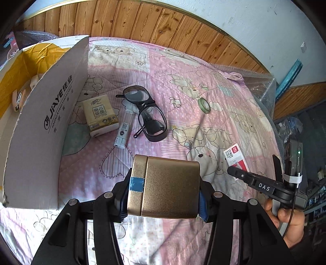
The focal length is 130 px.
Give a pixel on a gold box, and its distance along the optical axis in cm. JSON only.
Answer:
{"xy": [165, 187], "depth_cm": 8.3}

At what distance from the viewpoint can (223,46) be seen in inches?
18.17

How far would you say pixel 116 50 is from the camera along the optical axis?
366 mm

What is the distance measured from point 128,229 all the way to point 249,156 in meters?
0.376

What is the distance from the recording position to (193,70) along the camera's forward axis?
0.469 meters

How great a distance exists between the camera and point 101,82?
0.866 feet

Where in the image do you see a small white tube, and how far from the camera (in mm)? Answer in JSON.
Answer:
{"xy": [122, 135], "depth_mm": 209}

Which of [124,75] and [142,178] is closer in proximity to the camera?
[142,178]

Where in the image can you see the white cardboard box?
(46, 122)

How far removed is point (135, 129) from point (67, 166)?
0.143 meters

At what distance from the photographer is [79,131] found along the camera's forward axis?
7.55 inches

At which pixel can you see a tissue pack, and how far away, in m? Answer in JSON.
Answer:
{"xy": [101, 115], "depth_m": 0.195}

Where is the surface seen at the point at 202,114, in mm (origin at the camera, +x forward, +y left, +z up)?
(314, -103, 62)

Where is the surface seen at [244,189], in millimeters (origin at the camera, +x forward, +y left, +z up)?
(254, -209, -131)

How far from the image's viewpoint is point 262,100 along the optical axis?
2.359 feet

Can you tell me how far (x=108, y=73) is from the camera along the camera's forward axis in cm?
28.5

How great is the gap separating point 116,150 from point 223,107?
370mm

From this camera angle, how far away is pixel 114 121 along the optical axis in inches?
7.89

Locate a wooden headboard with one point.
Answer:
[142, 24]

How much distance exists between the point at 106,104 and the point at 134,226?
212 millimetres

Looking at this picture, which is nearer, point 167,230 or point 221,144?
point 167,230
